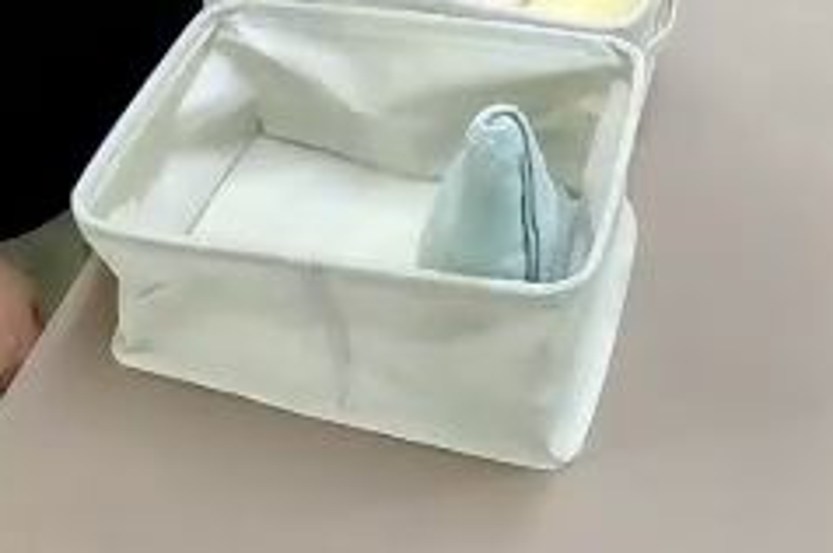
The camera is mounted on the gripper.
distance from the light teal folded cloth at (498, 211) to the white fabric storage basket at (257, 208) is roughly 26.0 cm
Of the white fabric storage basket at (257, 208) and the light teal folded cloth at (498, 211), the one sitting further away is the white fabric storage basket.
